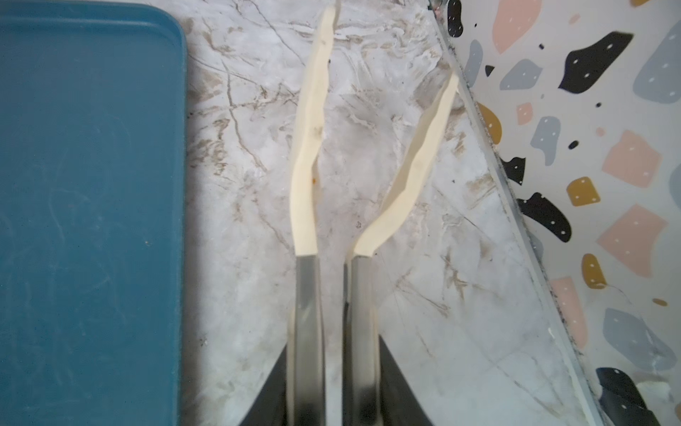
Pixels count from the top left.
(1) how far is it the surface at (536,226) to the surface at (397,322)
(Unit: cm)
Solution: Somewhere around 18.7 centimeters.
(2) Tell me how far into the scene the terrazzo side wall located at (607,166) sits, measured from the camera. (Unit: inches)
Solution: 7.1 inches.
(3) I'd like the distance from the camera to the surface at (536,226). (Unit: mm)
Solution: Roughly 235 millimeters from the viewpoint.
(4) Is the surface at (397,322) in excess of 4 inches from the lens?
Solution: yes
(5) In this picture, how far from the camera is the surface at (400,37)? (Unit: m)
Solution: It's 0.233 meters away.
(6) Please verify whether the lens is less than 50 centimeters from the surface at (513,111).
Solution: yes
